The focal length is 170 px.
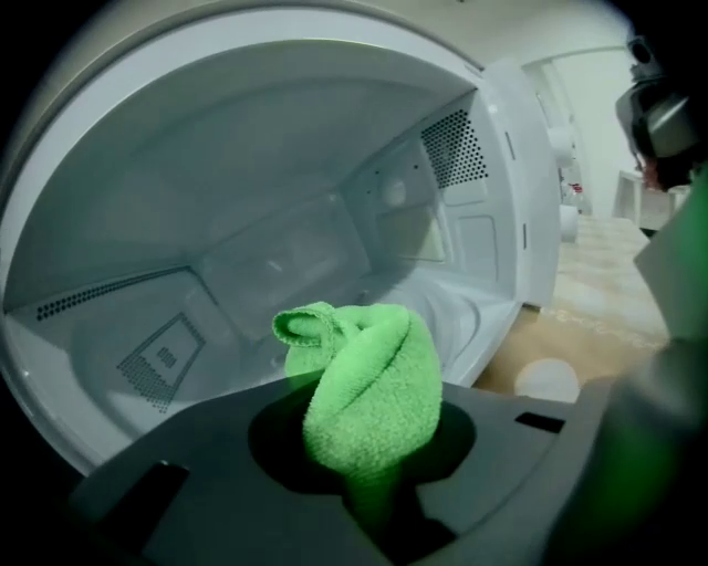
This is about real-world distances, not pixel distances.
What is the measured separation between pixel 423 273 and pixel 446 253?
0.05 m

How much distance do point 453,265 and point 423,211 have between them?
0.07m

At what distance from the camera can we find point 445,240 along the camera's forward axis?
164 millimetres

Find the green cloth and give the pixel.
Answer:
(371, 388)

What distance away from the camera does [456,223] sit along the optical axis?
14.4cm

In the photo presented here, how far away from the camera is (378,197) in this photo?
214 mm

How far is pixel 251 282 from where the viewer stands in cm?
24.0

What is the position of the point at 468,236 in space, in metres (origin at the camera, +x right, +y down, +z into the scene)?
(0.109, -0.046, 0.140)

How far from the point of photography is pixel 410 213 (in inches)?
7.28

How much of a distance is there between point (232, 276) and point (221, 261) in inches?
1.12

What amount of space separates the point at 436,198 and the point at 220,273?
0.30 m

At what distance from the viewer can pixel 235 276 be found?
0.729 feet

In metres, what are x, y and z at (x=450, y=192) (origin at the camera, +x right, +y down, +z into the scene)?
(0.089, -0.085, 0.133)

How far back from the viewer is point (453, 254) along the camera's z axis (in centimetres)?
16.5

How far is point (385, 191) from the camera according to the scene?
0.20m
